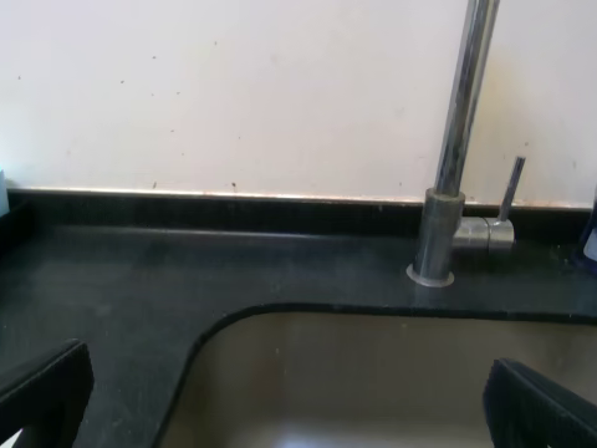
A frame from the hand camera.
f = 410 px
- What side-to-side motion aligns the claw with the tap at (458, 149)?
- Around 14.8 centimetres right.
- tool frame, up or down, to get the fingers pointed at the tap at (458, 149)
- It's down.
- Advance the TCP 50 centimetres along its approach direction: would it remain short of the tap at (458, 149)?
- No
